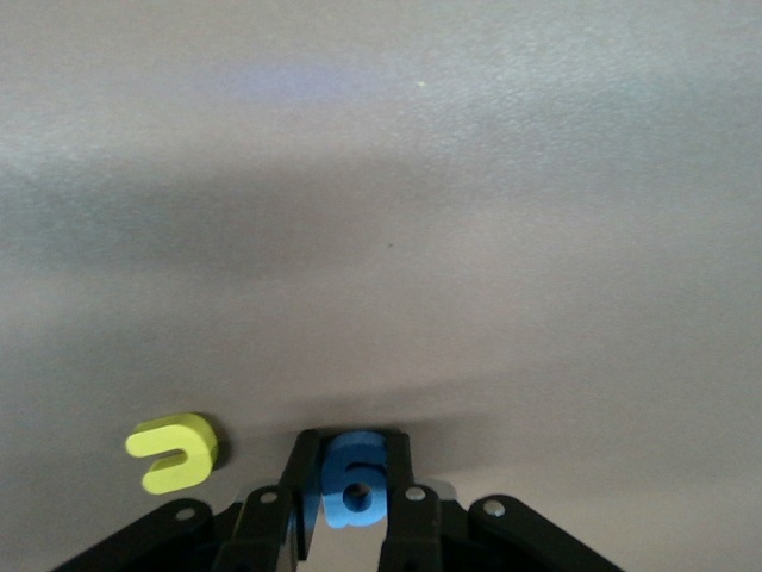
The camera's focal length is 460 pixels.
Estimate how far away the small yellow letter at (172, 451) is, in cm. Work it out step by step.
True size ≈ 2.4 cm
Edge pixels: (164, 417), (182, 487)
Size in pixels = √((182 − 164)² + (487 − 417)²) = 72 px
Depth = focal length × true size / size in pixels = 460 × 2.4 / 72 = 15.3 cm
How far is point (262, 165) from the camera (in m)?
0.132
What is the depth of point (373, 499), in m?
0.147
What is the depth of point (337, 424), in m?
0.156
